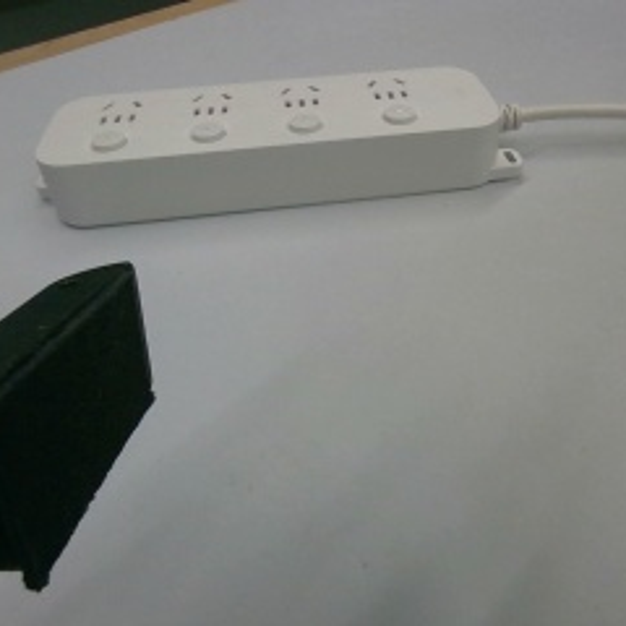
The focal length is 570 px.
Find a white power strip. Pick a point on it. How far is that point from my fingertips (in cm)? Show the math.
Where the fingertips would meet: at (413, 323), depth: about 11.2 cm
White power strip: at (275, 142), depth: about 24.0 cm
Forward = object depth - fingertip depth = 24.0 - 11.2 = 12.8 cm
Right of the fingertips: about -4.7 cm
Down from the fingertips: about -7.5 cm
Distance = sqrt(forward^2 + right^2 + down^2) = sqrt(12.8^2 + (-4.7)^2 + (-7.5)^2) = 15.6 cm
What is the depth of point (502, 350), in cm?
19.3
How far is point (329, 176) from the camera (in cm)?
25.0
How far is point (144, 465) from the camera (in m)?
0.166
